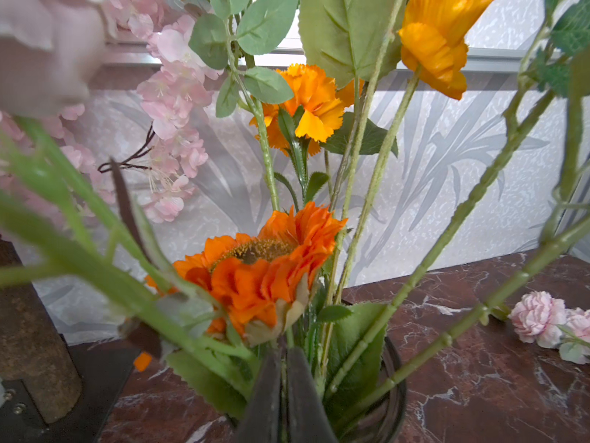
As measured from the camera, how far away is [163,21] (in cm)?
26.0

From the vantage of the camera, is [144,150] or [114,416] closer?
[144,150]

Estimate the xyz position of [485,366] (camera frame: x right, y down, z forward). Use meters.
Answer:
(0.276, 0.196, 0.372)

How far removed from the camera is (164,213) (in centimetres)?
26.3

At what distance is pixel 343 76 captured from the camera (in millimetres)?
183

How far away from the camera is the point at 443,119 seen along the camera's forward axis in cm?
47.1

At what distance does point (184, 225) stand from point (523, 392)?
1.727 ft

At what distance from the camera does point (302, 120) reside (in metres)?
0.173

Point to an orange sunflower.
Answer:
[261, 268]

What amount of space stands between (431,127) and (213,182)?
0.405 m

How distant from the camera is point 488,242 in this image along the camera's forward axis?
0.633m

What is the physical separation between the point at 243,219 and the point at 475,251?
1.884 ft

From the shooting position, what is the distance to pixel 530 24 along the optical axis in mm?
447

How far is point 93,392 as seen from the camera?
318 millimetres

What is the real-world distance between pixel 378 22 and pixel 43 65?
0.181 m

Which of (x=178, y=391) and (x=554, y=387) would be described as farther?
(x=554, y=387)

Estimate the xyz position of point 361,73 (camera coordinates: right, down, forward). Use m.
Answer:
(0.046, -0.098, 0.176)

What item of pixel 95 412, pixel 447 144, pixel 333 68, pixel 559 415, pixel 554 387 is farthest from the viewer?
pixel 447 144
